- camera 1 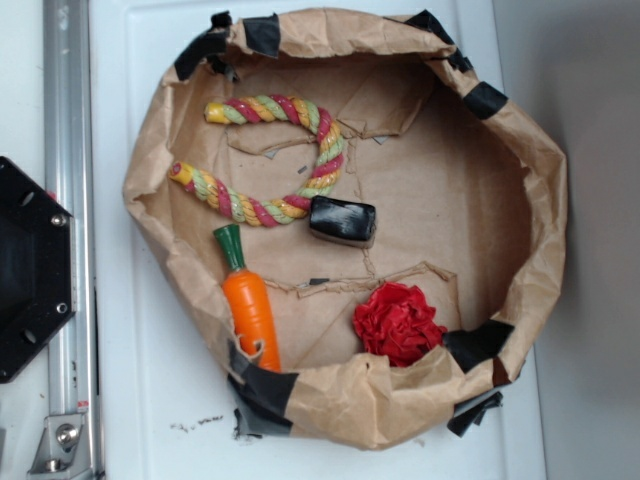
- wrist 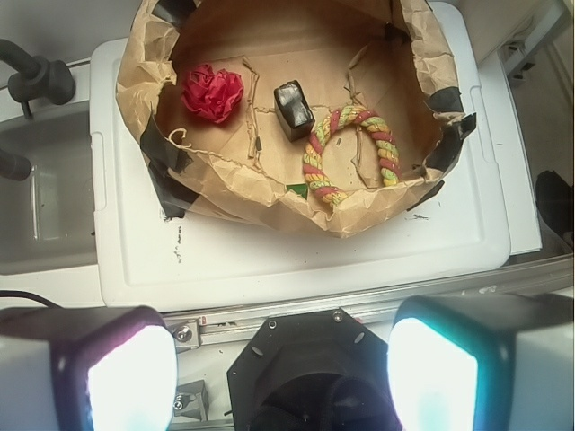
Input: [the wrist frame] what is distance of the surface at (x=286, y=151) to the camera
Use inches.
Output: 11.7 inches
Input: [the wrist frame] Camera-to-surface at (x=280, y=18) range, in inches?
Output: 11.5 inches
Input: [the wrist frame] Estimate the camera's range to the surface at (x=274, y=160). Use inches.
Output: 11.7 inches
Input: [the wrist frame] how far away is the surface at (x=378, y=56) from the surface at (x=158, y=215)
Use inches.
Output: 11.0 inches
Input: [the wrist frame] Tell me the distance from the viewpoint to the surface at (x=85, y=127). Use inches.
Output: 13.4 inches
